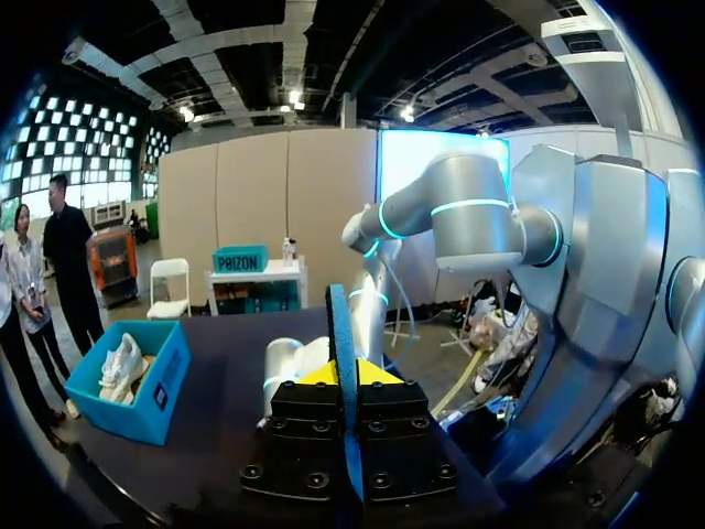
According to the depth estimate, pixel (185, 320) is eighty-two centimetres from the camera.
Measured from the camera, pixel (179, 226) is one hundred ninety-three centimetres away.
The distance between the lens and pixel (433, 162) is thirty centimetres.
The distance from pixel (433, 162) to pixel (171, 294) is two hundred ninety-nine centimetres.
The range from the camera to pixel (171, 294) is two hundred nineteen centimetres.
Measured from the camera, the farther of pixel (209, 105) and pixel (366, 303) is pixel (209, 105).
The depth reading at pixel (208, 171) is one hundred eighty-four centimetres.
